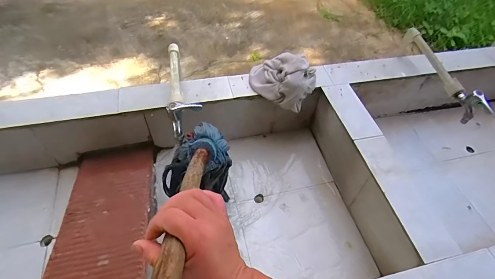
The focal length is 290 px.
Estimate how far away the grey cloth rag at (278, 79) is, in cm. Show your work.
Edges: (248, 82), (316, 82)
True span ≈ 18.5 cm
Span in pixels = 316 - 248 = 68 px
Depth = focal length · true span / span in pixels = 290 · 18.5 / 68 = 78.9 cm
